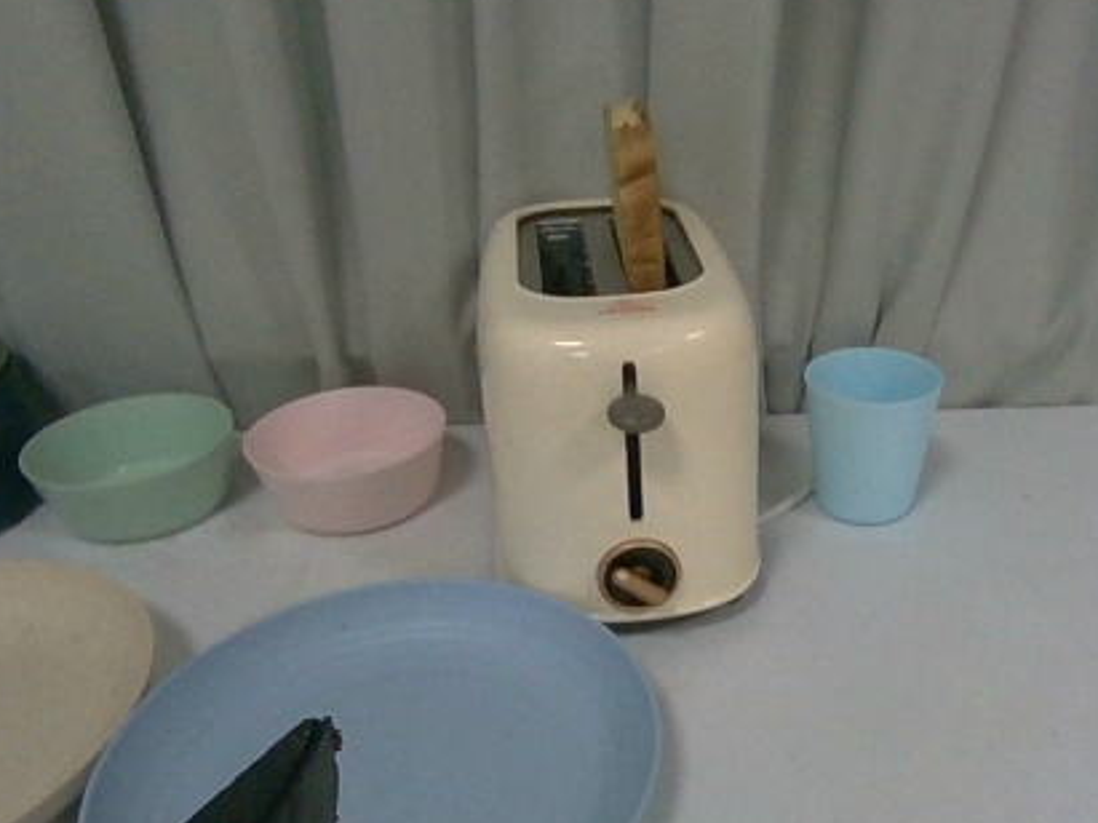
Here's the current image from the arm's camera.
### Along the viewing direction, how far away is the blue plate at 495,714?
Looks like 47.9 cm.

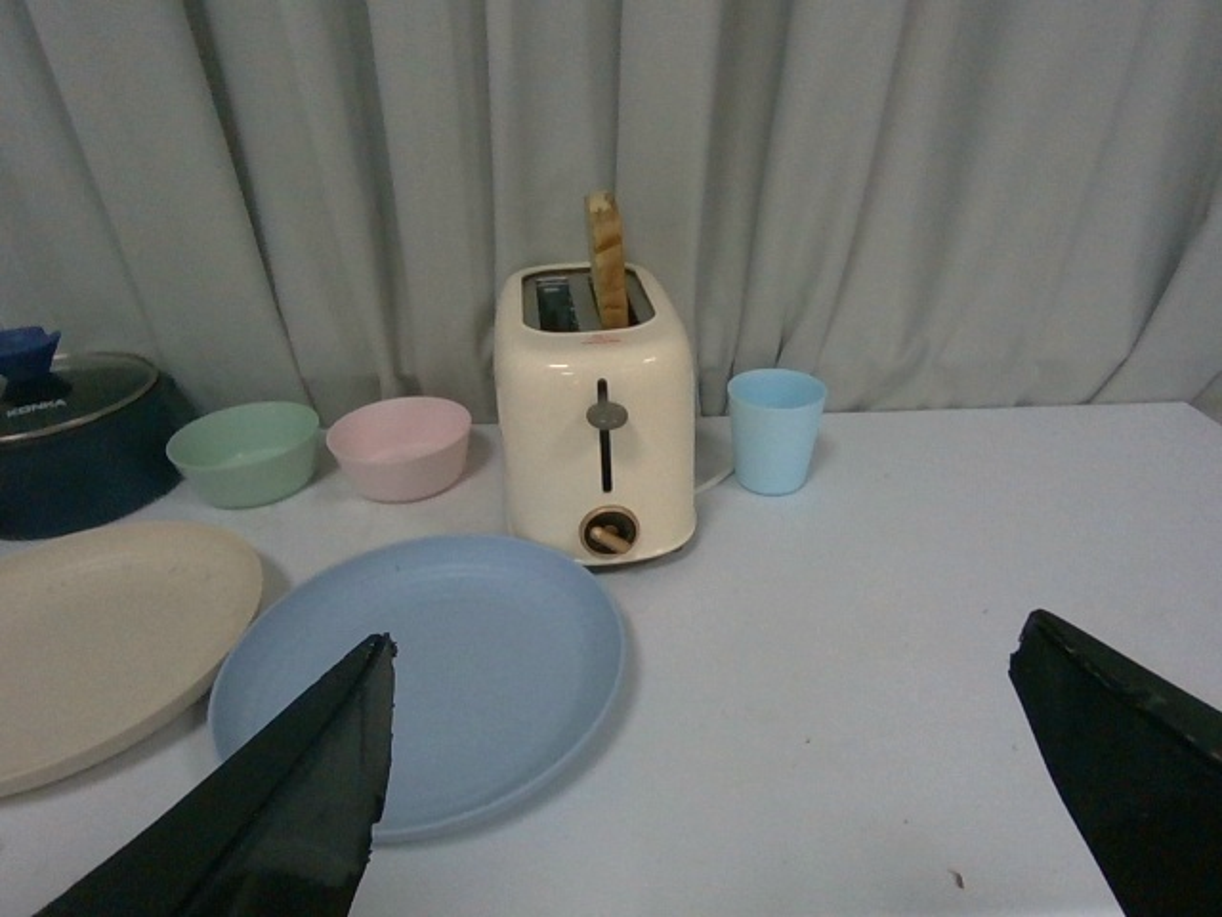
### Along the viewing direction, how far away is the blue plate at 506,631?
Looks like 47.9 cm.

